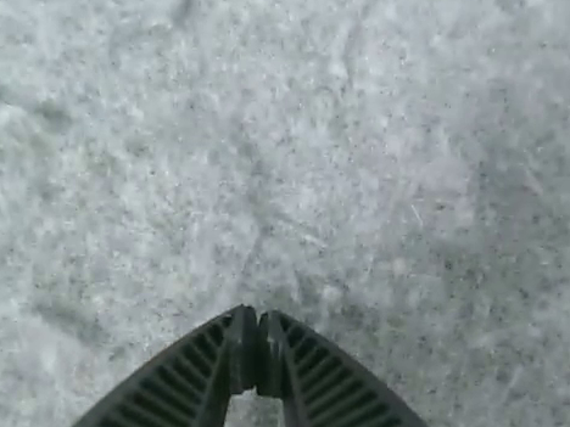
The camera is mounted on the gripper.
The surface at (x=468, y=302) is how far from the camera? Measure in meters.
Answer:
Around 0.142 m.
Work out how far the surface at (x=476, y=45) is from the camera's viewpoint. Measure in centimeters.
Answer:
Around 15.1 cm.
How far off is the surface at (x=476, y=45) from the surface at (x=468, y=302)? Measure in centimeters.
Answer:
Around 7.0 cm.
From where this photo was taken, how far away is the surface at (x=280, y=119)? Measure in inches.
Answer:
Around 5.7 in.
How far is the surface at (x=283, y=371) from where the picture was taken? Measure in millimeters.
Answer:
Around 112 mm.
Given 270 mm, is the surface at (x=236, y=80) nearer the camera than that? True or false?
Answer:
True.
